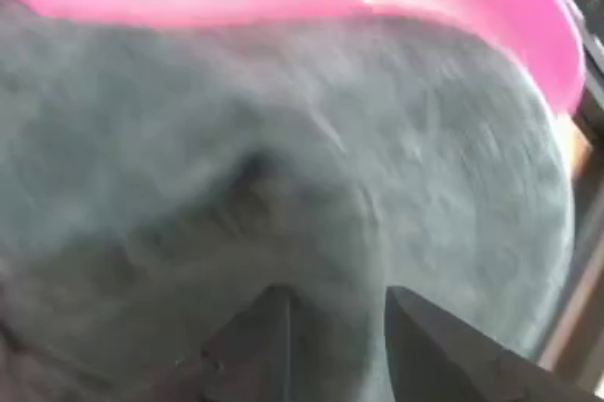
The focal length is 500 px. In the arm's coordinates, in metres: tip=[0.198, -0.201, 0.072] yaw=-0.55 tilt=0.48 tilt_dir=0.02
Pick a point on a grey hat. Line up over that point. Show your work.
Grey hat: at (77, 177)
Where the gripper would land: (327, 296)
Error right in the picture ~ -0.053 m
Error up in the picture ~ 0.027 m
Picture right, in the arm's axes = (cos(yaw), sin(yaw)) = (cos(-0.55), sin(-0.55)) = (0.853, -0.523)
Picture up, in the arm's axes = (-sin(yaw), cos(yaw)) = (0.523, 0.853)
Move = error right * picture right + error up * picture up = -0.053 * (0.853, -0.523) + 0.027 * (0.523, 0.853) = (-0.031, 0.051) m
New position = tip + move = (0.198, -0.201) + (-0.031, 0.051) = (0.167, -0.150) m
Length of the move = sqrt((-0.031)**2 + 0.051**2) = 0.060 m
Lined up already (within 0.02 m)? 0.060 >= 0.02, so no
